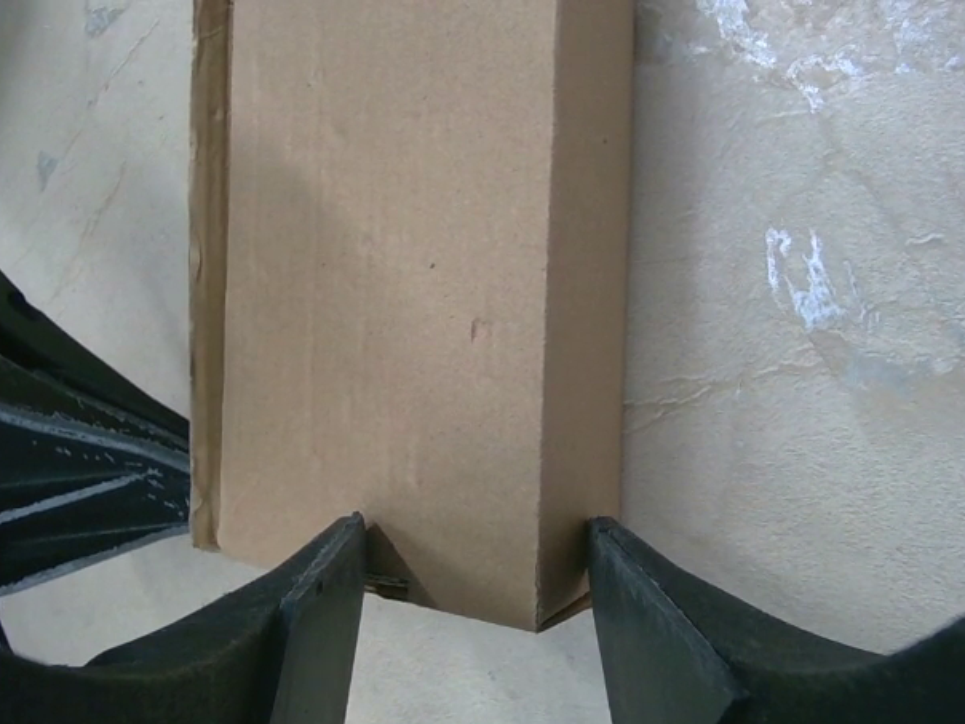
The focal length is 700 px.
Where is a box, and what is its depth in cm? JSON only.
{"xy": [411, 127], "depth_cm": 14.4}
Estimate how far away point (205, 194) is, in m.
0.172
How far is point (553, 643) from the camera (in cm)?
18.5
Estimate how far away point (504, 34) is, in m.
0.133
